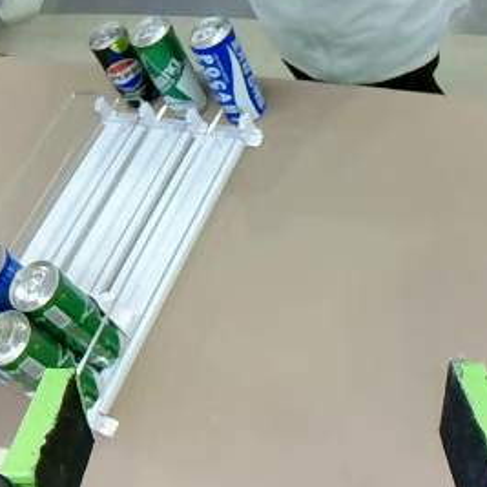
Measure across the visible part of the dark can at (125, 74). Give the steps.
True size ~ 10.8 cm
Edge pixels: (102, 25), (138, 101)
Size in the image = sqrt((138 - 102)**2 + (101 - 25)**2) = 84 px
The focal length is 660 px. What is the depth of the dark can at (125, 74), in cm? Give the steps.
Depth = focal length * true size / size in the image = 660 * 10.8 / 84 = 84.9 cm
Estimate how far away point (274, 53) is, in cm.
225.5
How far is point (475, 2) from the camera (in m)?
2.197
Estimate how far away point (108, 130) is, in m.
0.853
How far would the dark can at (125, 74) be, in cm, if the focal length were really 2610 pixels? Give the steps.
Depth = focal length * true size / size in the image = 2610 * 10.8 / 84 = 335.6 cm
